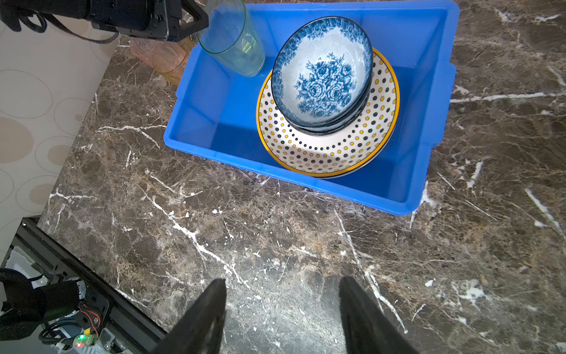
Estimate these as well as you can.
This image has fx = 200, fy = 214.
In the gripper's camera frame, the direction toward the blue-and-white floral ceramic bowl at (321,76) is up.
The side-to-side move that centers the gripper on the blue-and-white floral ceramic bowl at (321,76) is 0.056 meters to the right.
The picture puts the yellow-rimmed dotted round plate at (327,156) at a depth of 0.298 meters.
The axial distance from the jaws to the blue-and-white floral ceramic bowl at (321,76) is 0.238 meters.
The forward offset of the blue plastic bin at (211,129) from the gripper's fingertips along the approach axis is 0.329 meters.
The left-right offset of the yellow-rimmed dotted round plate at (327,156) with respect to the end effector is 0.070 meters to the right.
